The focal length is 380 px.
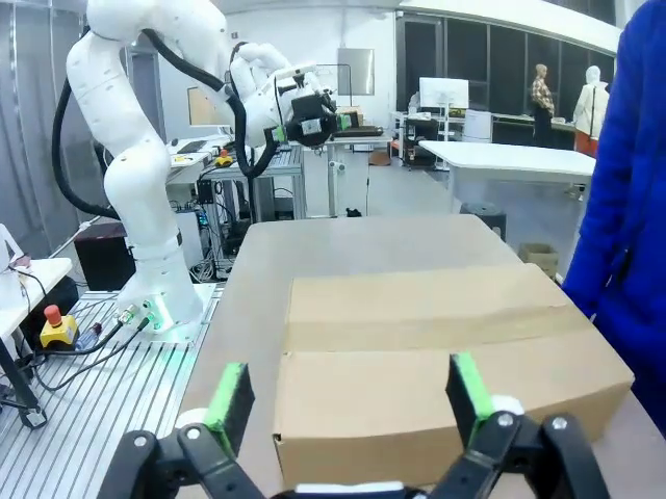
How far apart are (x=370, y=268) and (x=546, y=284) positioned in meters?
0.316

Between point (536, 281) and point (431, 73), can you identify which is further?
point (431, 73)

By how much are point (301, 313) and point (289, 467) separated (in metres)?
0.165

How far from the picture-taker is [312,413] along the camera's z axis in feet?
0.911

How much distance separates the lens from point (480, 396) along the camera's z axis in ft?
0.354

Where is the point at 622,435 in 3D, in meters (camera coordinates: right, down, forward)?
(0.335, 0.205, 0.309)

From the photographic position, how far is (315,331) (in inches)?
14.47

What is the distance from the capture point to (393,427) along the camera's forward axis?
26.0 centimetres

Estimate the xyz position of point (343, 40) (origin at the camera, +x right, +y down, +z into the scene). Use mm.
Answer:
(141, -3048, 4664)

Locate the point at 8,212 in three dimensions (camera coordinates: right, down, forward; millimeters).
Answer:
(-2632, -371, 2222)

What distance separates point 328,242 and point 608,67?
6736 millimetres

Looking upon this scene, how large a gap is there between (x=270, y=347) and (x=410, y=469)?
0.262 m

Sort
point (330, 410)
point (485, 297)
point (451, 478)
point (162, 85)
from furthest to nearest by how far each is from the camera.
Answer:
1. point (162, 85)
2. point (485, 297)
3. point (330, 410)
4. point (451, 478)

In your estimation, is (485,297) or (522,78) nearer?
(485,297)

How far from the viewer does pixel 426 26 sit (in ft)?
15.201

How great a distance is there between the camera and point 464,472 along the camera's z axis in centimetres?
7.7

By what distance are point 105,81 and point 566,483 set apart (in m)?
0.674

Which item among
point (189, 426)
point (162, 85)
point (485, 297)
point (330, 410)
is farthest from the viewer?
point (162, 85)

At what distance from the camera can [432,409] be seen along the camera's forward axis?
0.899 feet

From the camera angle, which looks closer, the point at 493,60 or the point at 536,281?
the point at 536,281

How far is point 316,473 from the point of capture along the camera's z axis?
10.92 inches

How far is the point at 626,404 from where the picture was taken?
344mm

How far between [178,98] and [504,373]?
5075 millimetres
